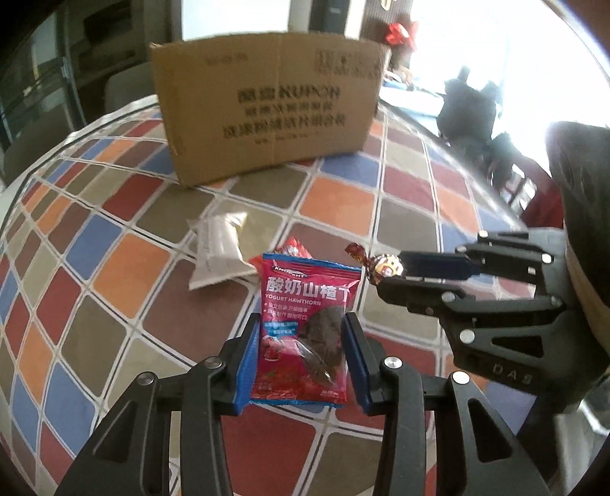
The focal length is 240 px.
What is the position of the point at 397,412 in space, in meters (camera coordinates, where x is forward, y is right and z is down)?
(0.054, 0.028, 0.045)

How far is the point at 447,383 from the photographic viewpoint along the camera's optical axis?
0.215ft

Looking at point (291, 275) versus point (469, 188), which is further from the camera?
point (469, 188)

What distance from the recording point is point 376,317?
16.6 centimetres

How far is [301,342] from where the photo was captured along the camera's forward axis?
0.109 meters

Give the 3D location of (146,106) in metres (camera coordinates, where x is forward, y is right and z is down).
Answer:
(0.384, -0.376, -0.371)

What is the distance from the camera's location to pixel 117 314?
0.466 ft

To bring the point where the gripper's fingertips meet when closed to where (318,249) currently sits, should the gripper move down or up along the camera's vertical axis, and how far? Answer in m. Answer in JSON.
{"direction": "up", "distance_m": 0.043}

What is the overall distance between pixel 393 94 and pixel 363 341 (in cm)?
269.5

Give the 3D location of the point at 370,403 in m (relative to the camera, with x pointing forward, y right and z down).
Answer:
(0.065, 0.023, 0.048)

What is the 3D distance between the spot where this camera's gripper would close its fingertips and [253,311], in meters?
0.045

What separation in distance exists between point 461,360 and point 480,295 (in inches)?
6.03

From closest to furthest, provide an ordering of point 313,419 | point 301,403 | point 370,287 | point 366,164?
point 301,403 → point 313,419 → point 370,287 → point 366,164

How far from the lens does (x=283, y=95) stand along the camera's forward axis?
17.4 centimetres

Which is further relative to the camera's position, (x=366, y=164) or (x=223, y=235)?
(x=366, y=164)

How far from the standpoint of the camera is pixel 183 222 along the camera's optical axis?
0.196 meters

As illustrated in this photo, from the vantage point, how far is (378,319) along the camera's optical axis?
6.50 inches

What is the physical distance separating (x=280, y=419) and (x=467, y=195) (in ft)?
1.177

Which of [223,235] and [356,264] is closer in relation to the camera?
[223,235]

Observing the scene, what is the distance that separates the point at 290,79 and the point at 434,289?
199 mm

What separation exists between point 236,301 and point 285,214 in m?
0.091

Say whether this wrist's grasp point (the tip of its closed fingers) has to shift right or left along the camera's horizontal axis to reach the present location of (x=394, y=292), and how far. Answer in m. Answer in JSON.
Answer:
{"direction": "right", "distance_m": 0.055}

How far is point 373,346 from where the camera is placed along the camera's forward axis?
0.298 ft

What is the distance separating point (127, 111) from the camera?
0.377 m

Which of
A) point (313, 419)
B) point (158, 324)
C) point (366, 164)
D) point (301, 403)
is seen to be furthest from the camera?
point (366, 164)

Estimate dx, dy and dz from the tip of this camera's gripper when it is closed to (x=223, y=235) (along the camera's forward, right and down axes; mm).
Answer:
(27, -55, -51)

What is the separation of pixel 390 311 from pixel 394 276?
0.042m
